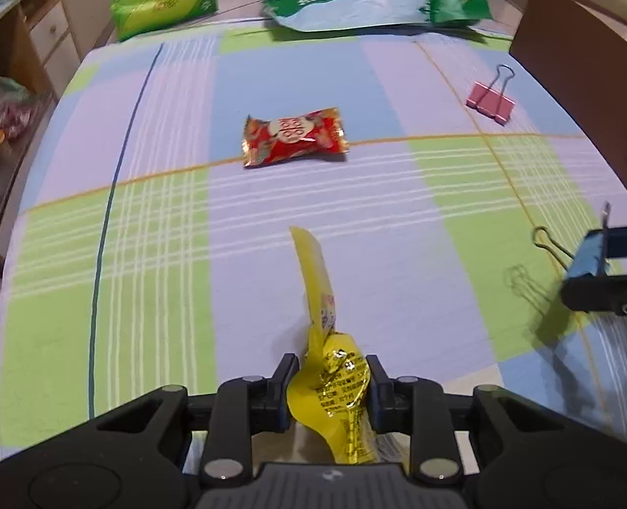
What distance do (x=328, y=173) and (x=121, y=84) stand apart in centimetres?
24.3

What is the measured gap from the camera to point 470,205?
0.758 feet

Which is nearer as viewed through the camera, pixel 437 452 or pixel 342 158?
pixel 437 452

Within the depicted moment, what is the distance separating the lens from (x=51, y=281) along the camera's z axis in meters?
0.193

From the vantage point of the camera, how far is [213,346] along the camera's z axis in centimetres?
17.7

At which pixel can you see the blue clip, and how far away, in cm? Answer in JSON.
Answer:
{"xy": [587, 255], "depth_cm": 15.3}

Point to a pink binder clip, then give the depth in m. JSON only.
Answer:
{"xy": [490, 101], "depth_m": 0.285}

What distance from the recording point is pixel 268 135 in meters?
0.238

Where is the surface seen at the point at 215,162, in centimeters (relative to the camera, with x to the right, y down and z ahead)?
(-6.8, -6.4, 24.3)

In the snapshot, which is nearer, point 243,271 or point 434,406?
point 434,406

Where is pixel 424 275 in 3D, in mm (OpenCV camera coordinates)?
(63, 12, 202)

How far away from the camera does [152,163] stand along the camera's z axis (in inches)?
9.59

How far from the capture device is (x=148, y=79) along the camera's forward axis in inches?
12.03

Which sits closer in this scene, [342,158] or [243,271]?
[243,271]

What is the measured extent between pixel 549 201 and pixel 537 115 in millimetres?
126

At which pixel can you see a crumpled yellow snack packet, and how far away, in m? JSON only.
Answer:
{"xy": [334, 383], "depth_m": 0.132}

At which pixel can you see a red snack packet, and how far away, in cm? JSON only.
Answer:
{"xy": [294, 136], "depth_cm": 23.6}

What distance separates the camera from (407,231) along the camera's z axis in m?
0.217

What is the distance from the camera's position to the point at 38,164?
0.249 meters

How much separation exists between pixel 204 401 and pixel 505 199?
0.234 m

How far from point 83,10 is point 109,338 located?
1.349 meters
